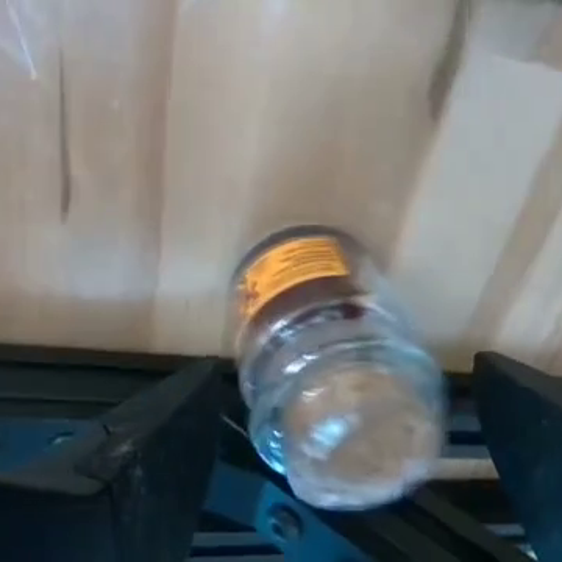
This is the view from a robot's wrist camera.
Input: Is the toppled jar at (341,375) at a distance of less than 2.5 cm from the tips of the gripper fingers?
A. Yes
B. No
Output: A
